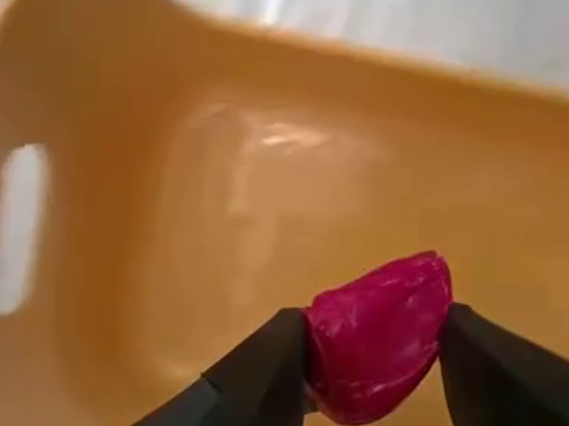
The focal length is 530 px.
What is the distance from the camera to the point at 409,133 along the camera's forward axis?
0.19m

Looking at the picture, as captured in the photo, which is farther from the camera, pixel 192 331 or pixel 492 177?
pixel 192 331

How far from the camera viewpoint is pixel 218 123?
198mm

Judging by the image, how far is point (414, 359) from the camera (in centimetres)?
9.7

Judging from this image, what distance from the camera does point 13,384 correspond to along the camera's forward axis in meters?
0.15

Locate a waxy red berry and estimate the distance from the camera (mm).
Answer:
(374, 336), 96 mm

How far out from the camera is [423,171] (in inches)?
7.38

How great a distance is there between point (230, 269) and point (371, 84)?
8.6 centimetres

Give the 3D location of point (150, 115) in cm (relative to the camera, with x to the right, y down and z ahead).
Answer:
(-4.5, -3.3, 18.6)

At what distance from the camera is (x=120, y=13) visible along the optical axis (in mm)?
142

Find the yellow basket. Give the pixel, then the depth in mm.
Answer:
(117, 238), 190 mm

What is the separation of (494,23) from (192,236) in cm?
13.3

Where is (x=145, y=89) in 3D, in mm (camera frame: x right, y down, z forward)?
(-44, -39, 175)

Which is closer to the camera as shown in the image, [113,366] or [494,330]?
[494,330]

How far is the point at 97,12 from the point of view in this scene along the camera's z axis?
0.452 ft

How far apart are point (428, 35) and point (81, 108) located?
11.9cm

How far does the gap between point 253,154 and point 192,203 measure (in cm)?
2.9

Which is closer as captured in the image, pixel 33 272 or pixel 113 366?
pixel 33 272

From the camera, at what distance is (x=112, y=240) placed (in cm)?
18.9
